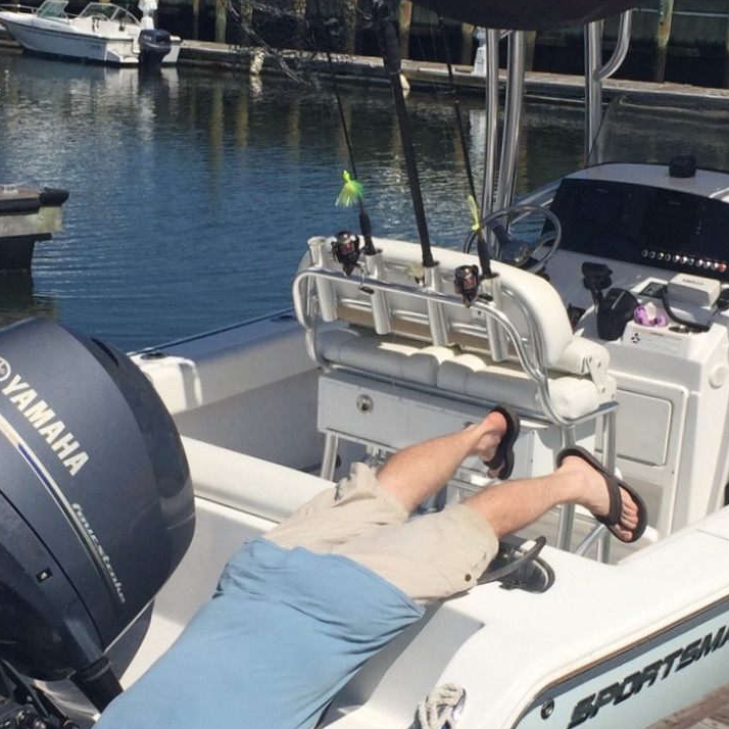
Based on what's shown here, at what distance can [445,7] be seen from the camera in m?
4.93

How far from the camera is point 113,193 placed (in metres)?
17.1

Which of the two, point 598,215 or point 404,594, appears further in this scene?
point 598,215

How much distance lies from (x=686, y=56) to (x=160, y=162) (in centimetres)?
1179

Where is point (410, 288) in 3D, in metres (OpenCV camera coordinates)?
(0.13, -0.21, 4.46)

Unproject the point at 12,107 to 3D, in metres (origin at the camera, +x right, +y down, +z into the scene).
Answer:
(-5.66, -4.13, 25.43)

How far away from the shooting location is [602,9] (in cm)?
499

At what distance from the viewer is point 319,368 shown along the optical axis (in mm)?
5233

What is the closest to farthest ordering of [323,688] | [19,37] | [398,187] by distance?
1. [323,688]
2. [398,187]
3. [19,37]

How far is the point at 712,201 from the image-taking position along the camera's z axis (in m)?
5.41

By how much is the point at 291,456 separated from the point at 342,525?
198 cm

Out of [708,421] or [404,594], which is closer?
[404,594]

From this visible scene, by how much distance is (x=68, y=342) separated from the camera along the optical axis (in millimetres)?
3904

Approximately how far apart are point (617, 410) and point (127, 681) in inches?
63.7

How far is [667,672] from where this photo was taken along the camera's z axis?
416 cm

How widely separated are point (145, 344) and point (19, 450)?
7.08 meters

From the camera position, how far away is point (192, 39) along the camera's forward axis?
119ft

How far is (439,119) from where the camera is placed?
2559 cm

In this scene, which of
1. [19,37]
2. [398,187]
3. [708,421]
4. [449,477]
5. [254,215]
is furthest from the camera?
[19,37]

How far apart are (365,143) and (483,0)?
1808 cm

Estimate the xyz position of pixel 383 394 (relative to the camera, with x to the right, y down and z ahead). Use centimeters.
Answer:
(6, 9, 470)

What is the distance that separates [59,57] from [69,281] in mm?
22105

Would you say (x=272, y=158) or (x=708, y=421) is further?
(x=272, y=158)
